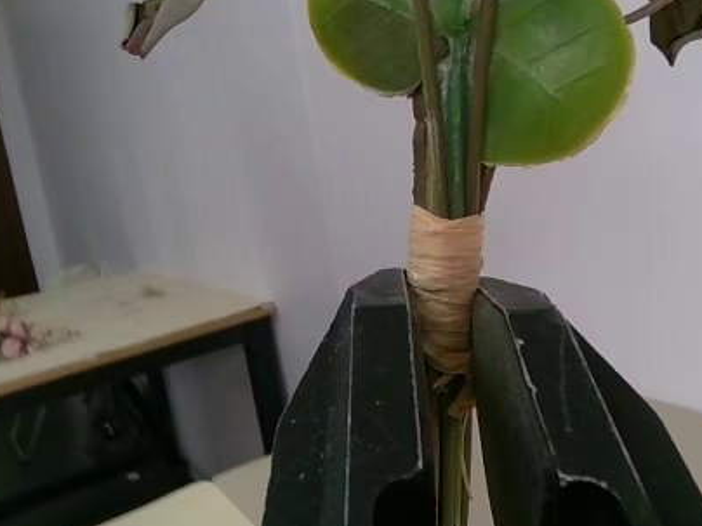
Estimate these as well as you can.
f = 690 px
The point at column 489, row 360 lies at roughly 80 mm from the camera.
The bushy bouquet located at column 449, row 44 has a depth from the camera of 86 mm.
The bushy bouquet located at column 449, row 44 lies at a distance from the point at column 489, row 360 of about 40 mm.
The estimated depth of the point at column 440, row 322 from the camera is 90 mm.
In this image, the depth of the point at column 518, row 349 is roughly 72 mm.
